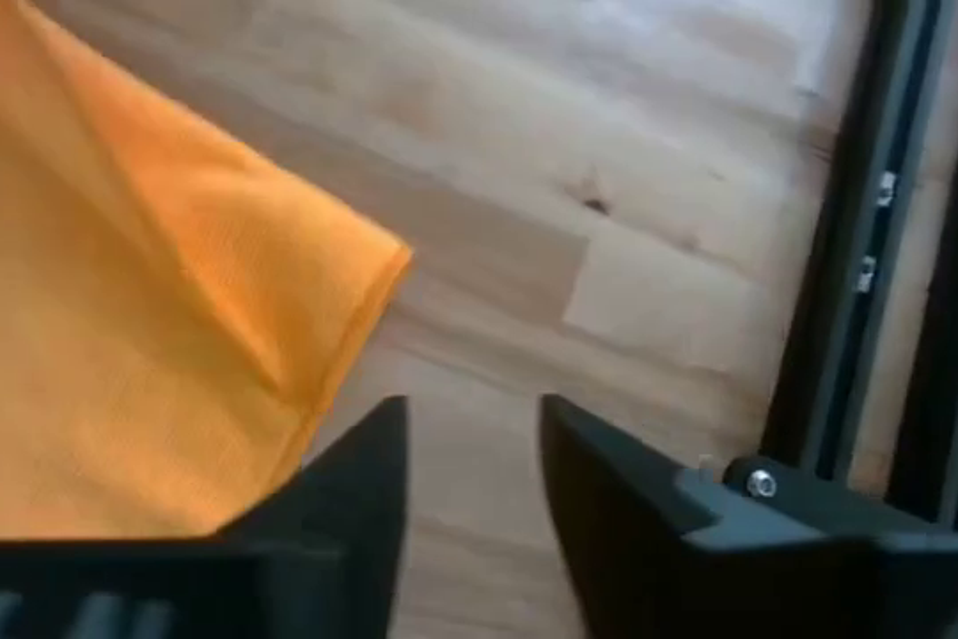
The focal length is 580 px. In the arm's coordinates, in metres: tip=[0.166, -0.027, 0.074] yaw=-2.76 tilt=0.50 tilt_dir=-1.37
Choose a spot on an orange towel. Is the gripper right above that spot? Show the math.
Orange towel: at (117, 291)
Where the gripper would land: (430, 408)
Gap right in the picture ≈ -0.105 m
Gap up in the picture ≈ 0.039 m
Picture right, in the arm's axes = (cos(yaw), sin(yaw)) = (cos(-2.76), sin(-2.76)) = (-0.928, -0.372)
Picture up, in the arm's axes = (-sin(yaw), cos(yaw)) = (0.372, -0.928)
Move = gap right × picture right + gap up × picture up = -0.105 × (-0.928, -0.372) + 0.039 × (0.372, -0.928) = (0.112, 0.003) m
Goal = tip + move = (0.166, -0.027) + (0.112, 0.003) = (0.278, -0.024) m
Length of the move = √(0.112² + 0.003²) = 0.112 m
Lined up (within 0.02 m)? 0.112 ≥ 0.02, so no
